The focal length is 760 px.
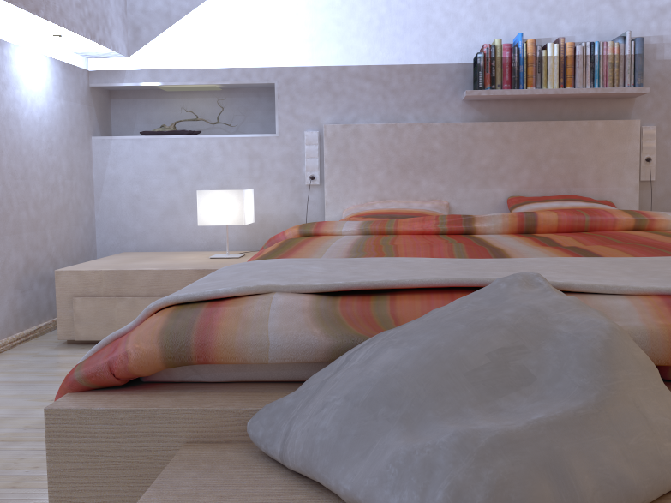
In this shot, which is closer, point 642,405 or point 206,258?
point 642,405

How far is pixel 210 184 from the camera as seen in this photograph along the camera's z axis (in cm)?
418

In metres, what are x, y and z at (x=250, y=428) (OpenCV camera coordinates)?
(-0.12, 0.25, 1.10)

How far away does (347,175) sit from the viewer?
4.01 m

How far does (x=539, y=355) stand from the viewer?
988 millimetres

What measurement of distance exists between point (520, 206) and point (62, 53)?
2424mm

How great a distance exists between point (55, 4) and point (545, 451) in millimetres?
3093

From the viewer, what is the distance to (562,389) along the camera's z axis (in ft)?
3.07

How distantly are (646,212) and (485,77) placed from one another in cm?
116

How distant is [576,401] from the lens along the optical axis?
2.97ft

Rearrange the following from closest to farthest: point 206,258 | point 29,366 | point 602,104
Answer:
point 29,366 < point 206,258 < point 602,104

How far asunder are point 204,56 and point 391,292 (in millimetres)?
3077

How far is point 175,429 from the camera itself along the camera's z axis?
115 cm

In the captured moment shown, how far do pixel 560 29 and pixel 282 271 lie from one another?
3023mm

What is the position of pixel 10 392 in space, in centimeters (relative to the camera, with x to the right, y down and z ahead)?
(-109, 47, 259)

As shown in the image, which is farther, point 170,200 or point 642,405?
point 170,200

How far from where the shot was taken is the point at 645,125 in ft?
13.0

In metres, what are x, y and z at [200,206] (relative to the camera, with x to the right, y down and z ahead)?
(-0.64, -0.22, 3.65)

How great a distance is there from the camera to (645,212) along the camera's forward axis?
119 inches

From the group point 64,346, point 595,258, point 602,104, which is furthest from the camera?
point 602,104

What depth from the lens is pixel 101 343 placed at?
1.38 meters

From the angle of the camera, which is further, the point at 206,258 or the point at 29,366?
the point at 206,258

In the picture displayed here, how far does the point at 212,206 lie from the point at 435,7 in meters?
1.59
